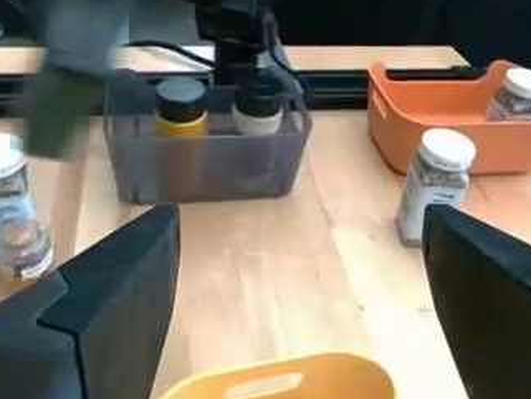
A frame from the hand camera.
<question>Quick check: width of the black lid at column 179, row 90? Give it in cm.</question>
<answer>4.2</answer>
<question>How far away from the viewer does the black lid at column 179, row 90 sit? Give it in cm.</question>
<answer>48.5</answer>
